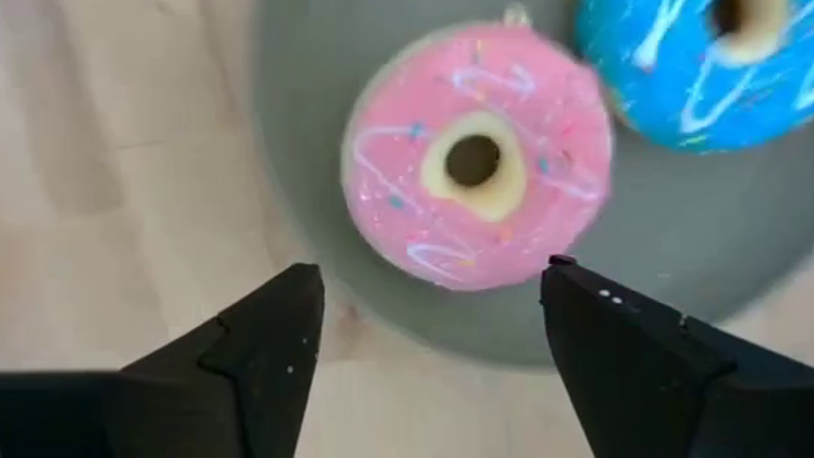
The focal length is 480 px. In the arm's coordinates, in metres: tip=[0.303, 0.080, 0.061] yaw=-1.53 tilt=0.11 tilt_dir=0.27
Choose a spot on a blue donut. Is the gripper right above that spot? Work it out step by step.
Blue donut: pixel (719, 26)
Going straight down, the gripper lands at: (426, 232)
Gap right in the image ~ 0.078 m
Gap up in the image ~ 0.057 m
Image right, in the arm's axes = (cos(yaw), sin(yaw)) = (cos(-1.53), sin(-1.53)) = (0.041, -0.999)
Image up, in the arm's axes = (-sin(yaw), cos(yaw)) = (0.999, 0.041)
Move = gap right * image right + gap up * image up = 0.078 * (0.041, -0.999) + 0.057 * (0.999, 0.041) = (0.060, -0.076) m
New position = tip + move = (0.303, 0.080) + (0.060, -0.076) = (0.363, 0.004) m
Length of the move = sqrt(0.060**2 + (-0.076)**2) = 0.097 m
Lined up (within 0.02 m)? 0.097 >= 0.02, so no
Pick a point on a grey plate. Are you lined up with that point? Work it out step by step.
Grey plate: pixel (355, 11)
Going straight down, the gripper lands at: (426, 232)
Gap right in the image ~ -0.021 m
Gap up in the image ~ 0.063 m
Image right, in the arm's axes = (cos(yaw), sin(yaw)) = (cos(-1.53), sin(-1.53)) = (0.041, -0.999)
Image up, in the arm's axes = (-sin(yaw), cos(yaw)) = (0.999, 0.041)
Move = gap right * image right + gap up * image up = -0.021 * (0.041, -0.999) + 0.063 * (0.999, 0.041) = (0.062, 0.024) m
New position = tip + move = (0.303, 0.080) + (0.062, 0.024) = (0.365, 0.104) m
Length of the move = sqrt(0.062**2 + 0.024**2) = 0.066 m
Lined up (within 0.02 m)? 0.066 >= 0.02, so no
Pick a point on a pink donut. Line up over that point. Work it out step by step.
Pink donut: pixel (476, 157)
Going straight down, the gripper lands at: (426, 232)
Gap right in the image ~ 0.015 m
Gap up in the image ~ 0.020 m
Image right, in the arm's axes = (cos(yaw), sin(yaw)) = (cos(-1.53), sin(-1.53)) = (0.041, -0.999)
Image up, in the arm's axes = (-sin(yaw), cos(yaw)) = (0.999, 0.041)
Move = gap right * image right + gap up * image up = 0.015 * (0.041, -0.999) + 0.020 * (0.999, 0.041) = (0.021, -0.014) m
New position = tip + move = (0.303, 0.080) + (0.021, -0.014) = (0.324, 0.066) m
Length of the move = sqrt(0.021**2 + (-0.014)**2) = 0.025 m
Already lined up (within 0.02 m)? 0.025 >= 0.02, so no
